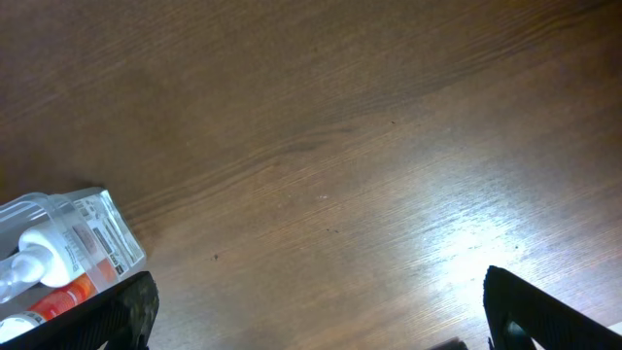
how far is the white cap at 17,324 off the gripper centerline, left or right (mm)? 240 millimetres to the left.
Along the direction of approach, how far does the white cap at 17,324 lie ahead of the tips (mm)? Around 110 millimetres.
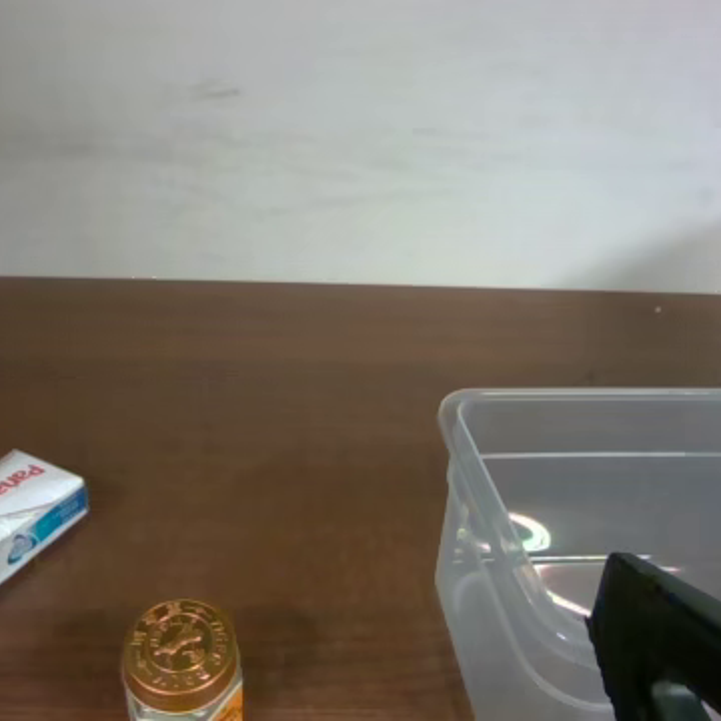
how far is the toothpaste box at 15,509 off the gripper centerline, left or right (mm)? 131 millimetres to the left.
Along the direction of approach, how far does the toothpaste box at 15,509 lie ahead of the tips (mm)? Around 177 millimetres.
